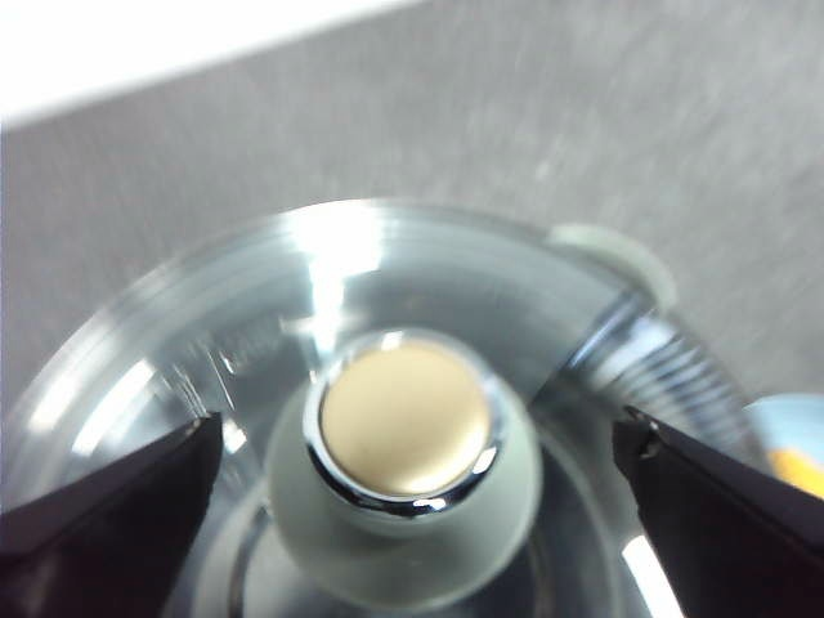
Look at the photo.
Lateral shift needed to align the end effector with the pale green knob at (402, 465)? Report lengths in cm. That's 0.4 cm to the left.
I'd like the distance from the camera to the pale green knob at (402, 465). Report lengths in cm. Looks like 13.1 cm.
